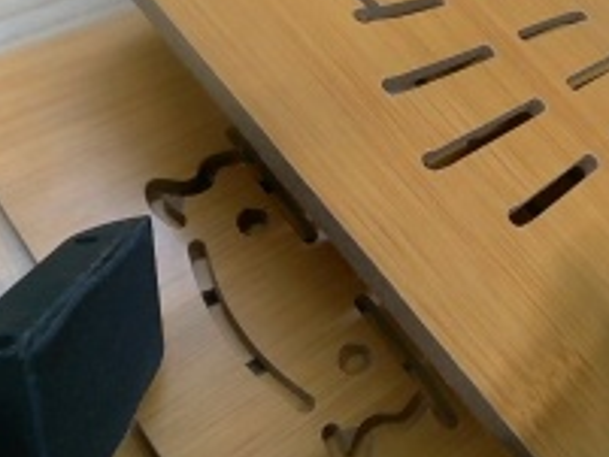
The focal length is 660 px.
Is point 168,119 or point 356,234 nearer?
point 356,234

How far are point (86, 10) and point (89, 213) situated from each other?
0.174 ft

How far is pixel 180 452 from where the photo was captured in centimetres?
10.7

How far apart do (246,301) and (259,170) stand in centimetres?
2.7

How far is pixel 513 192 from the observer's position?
0.103 m

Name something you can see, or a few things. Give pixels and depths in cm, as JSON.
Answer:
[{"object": "bamboo boards", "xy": [486, 128], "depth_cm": 11.2}]

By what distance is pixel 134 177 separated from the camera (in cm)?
12.4

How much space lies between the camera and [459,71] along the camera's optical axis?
0.394ft

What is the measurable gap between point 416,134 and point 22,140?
0.237 feet

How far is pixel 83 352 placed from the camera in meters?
0.073

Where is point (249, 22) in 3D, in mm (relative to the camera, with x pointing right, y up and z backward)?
(-8, 32, -101)

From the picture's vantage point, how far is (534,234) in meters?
0.101

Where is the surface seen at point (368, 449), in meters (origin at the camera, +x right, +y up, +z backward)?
(0.011, -0.038, -0.112)

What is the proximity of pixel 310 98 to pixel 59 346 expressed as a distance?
0.165ft

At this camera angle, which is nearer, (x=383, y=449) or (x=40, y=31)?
(x=383, y=449)

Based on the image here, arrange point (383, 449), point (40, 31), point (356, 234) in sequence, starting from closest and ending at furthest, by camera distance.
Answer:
point (356, 234), point (383, 449), point (40, 31)

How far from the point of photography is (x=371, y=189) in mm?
94

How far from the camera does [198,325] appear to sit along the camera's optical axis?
0.378 ft
